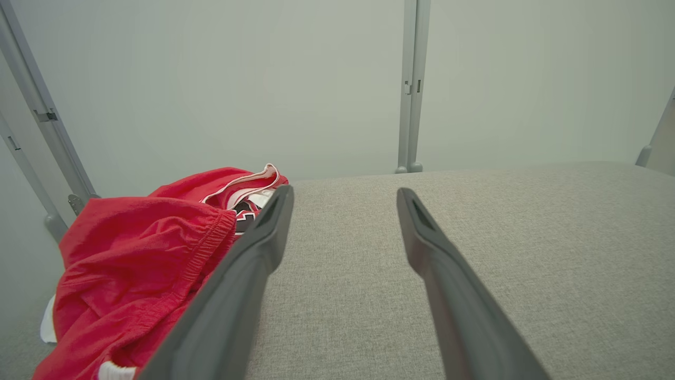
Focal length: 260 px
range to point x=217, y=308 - 5.9 cm
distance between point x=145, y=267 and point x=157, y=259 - 1.5 cm
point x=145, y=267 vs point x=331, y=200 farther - point x=331, y=200
